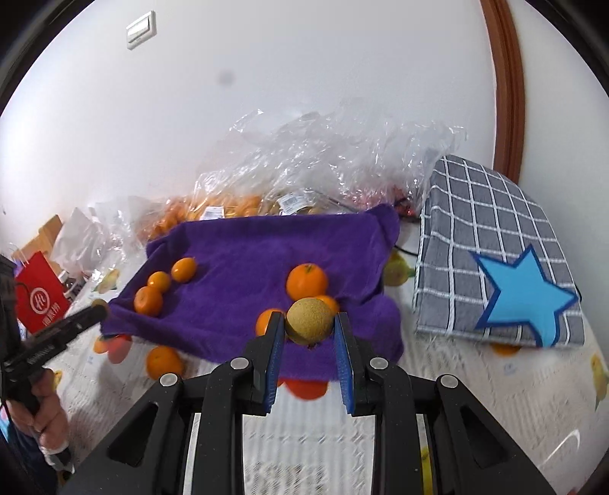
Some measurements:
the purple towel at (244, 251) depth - 33.6 cm
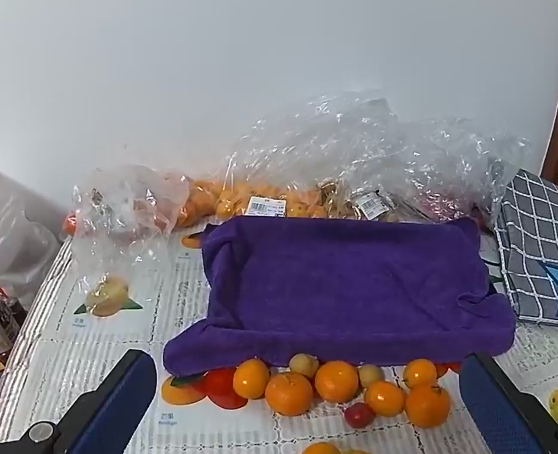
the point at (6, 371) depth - 30.4 cm
